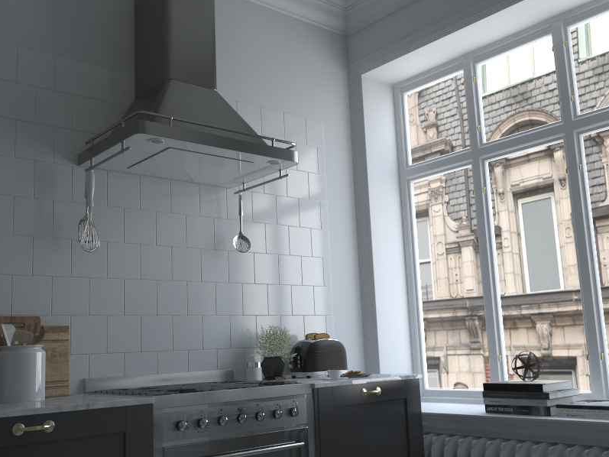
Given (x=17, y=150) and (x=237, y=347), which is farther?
(x=237, y=347)

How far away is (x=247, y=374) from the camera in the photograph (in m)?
3.33

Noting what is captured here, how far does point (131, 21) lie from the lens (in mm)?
3343

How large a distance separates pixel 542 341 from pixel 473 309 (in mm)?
452

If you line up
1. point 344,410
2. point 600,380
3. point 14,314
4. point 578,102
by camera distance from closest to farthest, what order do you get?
point 14,314 < point 344,410 < point 600,380 < point 578,102

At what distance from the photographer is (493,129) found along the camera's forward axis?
3930 millimetres

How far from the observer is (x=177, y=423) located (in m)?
2.47

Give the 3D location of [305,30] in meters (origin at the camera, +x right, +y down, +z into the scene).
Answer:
(0.00, -1.21, 4.16)

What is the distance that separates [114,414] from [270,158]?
1.32 m

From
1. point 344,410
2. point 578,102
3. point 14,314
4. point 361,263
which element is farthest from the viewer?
point 361,263

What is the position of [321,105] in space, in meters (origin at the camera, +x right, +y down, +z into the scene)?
(0.10, -0.75, 4.14)

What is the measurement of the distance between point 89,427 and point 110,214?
1133 mm

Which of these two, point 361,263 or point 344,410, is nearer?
point 344,410

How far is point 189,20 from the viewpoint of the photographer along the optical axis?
3183mm

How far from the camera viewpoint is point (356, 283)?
161 inches

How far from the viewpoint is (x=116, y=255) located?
3085 mm

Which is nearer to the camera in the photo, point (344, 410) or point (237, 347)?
point (344, 410)

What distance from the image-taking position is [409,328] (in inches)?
166

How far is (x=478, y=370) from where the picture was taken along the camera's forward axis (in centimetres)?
387

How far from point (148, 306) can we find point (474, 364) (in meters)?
1.90

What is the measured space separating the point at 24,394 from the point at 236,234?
4.62 feet

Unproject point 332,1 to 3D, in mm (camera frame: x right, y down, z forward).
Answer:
(169, -1398, 4204)

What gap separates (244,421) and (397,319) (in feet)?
5.61
